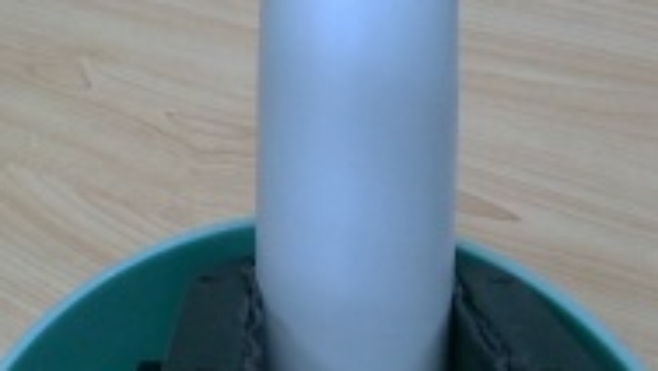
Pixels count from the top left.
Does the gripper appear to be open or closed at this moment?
The gripper appears to be partly closed, with its dark fingers on either side of an object.
If I'm looking through this camera, how far away is point (439, 274)?
9.0cm
In the actual world, point (379, 271) is how far from the pale handle at (358, 204)?
0.8cm
The pale handle at (358, 204) — depth?
8.7cm
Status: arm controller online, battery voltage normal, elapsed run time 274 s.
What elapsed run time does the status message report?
274 s
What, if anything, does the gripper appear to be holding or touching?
A pale, smooth cylindrical object
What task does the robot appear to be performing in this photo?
The robot appears to be moving an object at a round teal item on a wood-grain surface.
